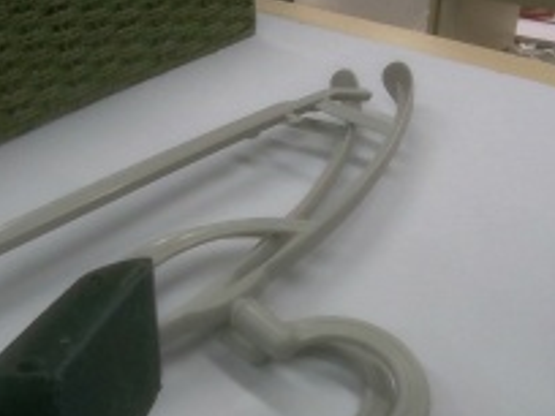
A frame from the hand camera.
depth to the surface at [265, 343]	23.6cm
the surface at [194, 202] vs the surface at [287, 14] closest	the surface at [194, 202]
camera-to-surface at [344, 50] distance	50.2cm
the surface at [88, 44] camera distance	42.1cm
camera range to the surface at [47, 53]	40.1cm
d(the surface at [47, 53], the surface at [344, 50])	23.0cm
